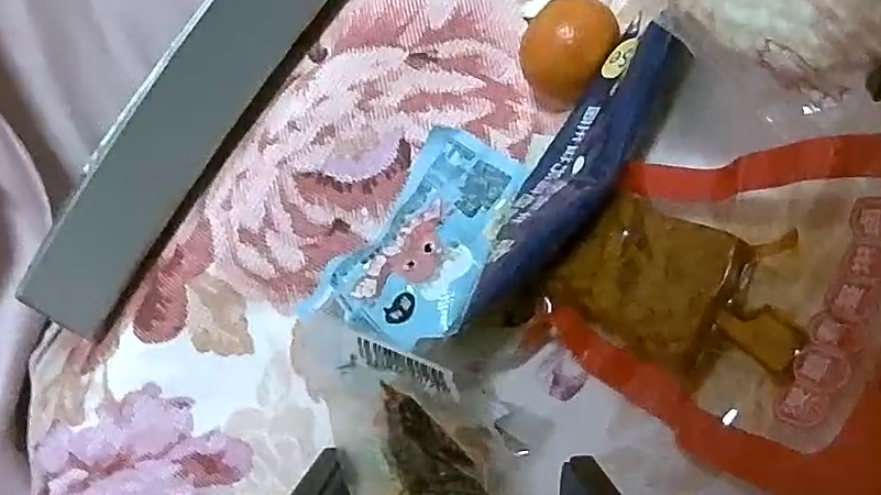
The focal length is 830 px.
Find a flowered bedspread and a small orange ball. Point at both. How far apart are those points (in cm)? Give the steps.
Flowered bedspread: at (407, 50), depth ~ 29.7 cm
Small orange ball: at (569, 44), depth ~ 25.7 cm
Gap across the image ~ 5.5 cm
Depth gap = 29.7 - 25.7 = 4.0 cm
Straight-line distance = sqrt(gap across the image**2 + depth gap**2) = sqrt(5.5**2 + 4.0**2) = 6.8 cm
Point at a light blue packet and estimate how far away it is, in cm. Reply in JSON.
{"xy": [407, 259], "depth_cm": 26.3}
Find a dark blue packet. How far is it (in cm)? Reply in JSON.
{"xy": [594, 160], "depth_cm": 23.1}
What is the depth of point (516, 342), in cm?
23.7
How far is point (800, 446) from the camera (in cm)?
15.0
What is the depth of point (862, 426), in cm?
14.1
